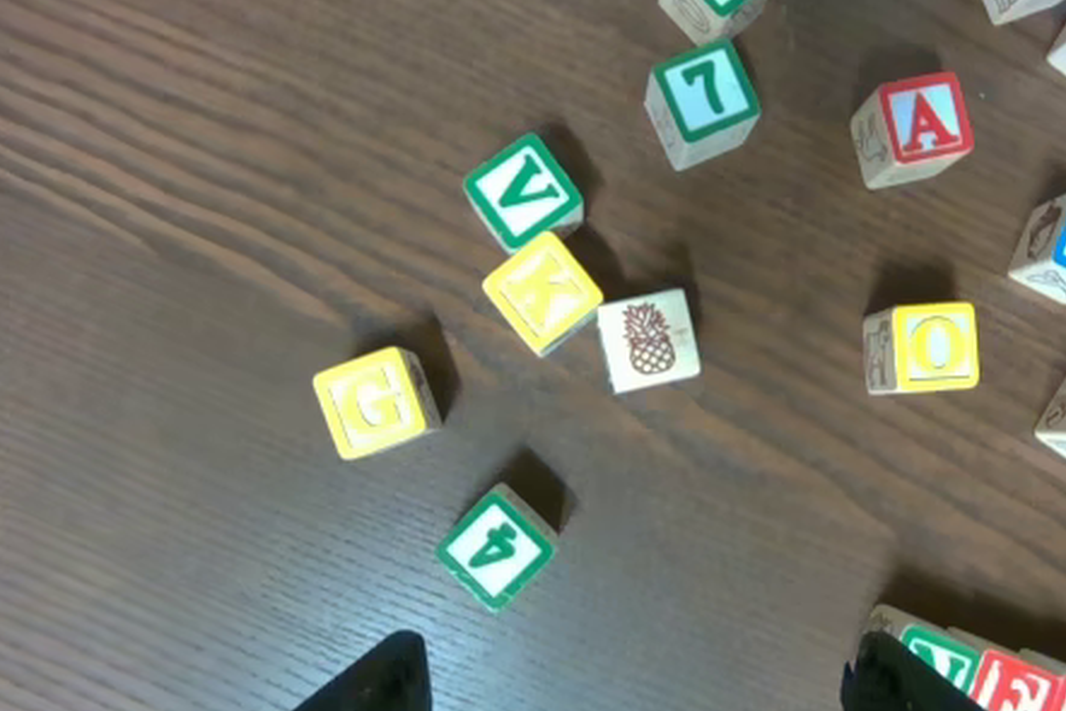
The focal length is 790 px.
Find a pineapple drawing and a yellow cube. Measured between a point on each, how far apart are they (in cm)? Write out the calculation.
Pineapple drawing: pixel (645, 324), depth ≈ 26.4 cm
Yellow cube: pixel (543, 292), depth ≈ 26.2 cm
Offset across the image ≈ 3.5 cm
Depth offset = 26.4 - 26.2 = 0.2 cm
Distance = sqrt(offset across the image^2 + depth offset^2) = sqrt(3.5^2 + 0.2^2) = 3.5 cm
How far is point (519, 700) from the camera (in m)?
0.289
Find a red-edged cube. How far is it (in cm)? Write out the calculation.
Location: (912, 136)
Edges: (854, 145), (966, 114)
Span in pixels = sqrt((966 - 854)^2 + (145 - 114)^2) = 116 px
True span ≈ 3.9 cm
Distance = focal length * true span / span in pixels = 790 * 3.9 / 116 = 26.6 cm
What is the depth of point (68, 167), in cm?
28.2
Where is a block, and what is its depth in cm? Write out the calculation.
Location: (372, 389)
Edges: (360, 357), (393, 445)
Span in pixels = sqrt((393 - 360)^2 + (445 - 357)^2) = 94 px
True span ≈ 3.1 cm
Distance = focal length * true span / span in pixels = 790 * 3.1 / 94 = 26.1 cm
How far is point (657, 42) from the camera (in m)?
0.296
